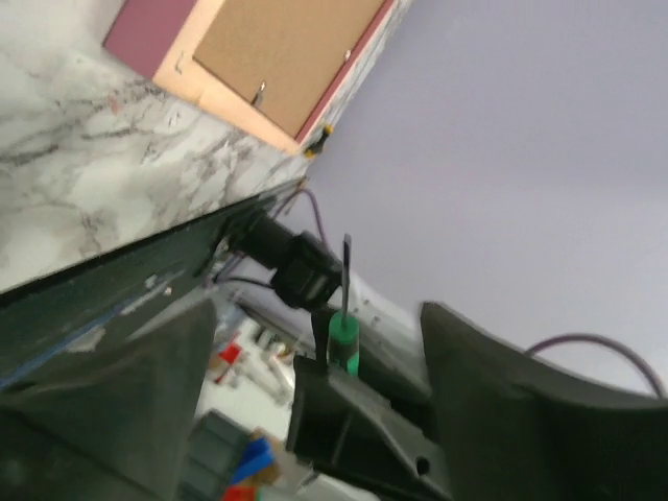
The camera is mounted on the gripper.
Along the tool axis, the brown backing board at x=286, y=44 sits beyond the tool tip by 18.1 cm.
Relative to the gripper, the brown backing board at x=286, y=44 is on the left.
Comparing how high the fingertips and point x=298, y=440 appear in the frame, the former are higher.
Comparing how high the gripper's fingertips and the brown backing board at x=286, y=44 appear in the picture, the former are lower.
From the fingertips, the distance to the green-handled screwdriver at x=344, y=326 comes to 1.4 cm.
